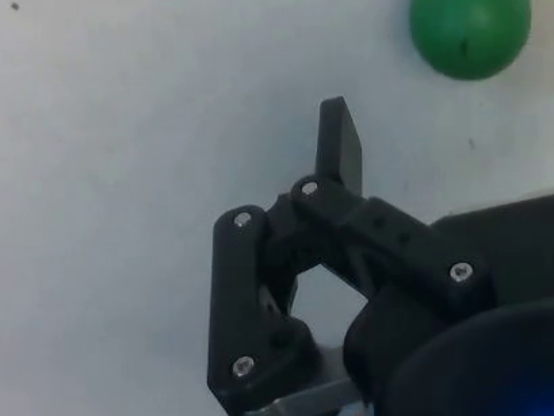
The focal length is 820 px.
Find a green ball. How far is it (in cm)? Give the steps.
Position in the image: (469, 16)
Endpoints: (409, 16), (530, 16)
Span in the image = 530 − 409 = 121 px
True span ≈ 4.1 cm
Distance from the camera = focal length × true span ÷ span in the image = 820 × 4.1 ÷ 121 = 27.8 cm
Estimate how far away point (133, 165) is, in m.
0.365
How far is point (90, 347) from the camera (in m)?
0.439
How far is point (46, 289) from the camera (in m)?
0.414
